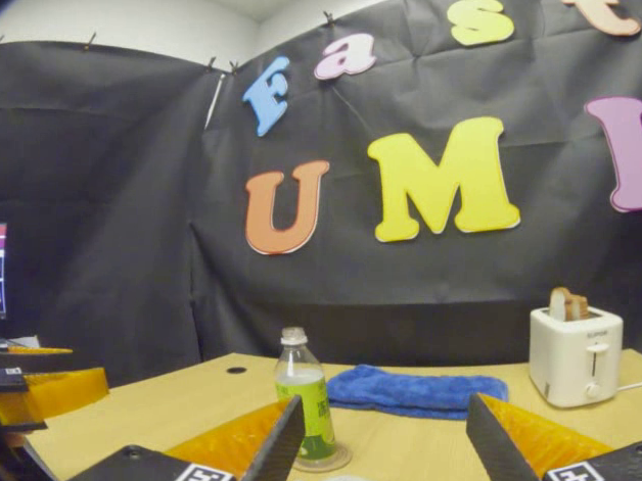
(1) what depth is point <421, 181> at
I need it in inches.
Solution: It's roughly 30.0 inches from the lens.
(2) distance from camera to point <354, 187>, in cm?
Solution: Around 87.3 centimetres.
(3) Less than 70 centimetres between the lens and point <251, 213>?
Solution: Nope.
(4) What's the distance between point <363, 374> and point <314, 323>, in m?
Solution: Straight line: 0.275 metres.
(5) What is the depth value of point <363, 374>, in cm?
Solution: It's roughly 63.3 centimetres from the lens.
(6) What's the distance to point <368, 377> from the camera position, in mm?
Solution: Around 614 millimetres.
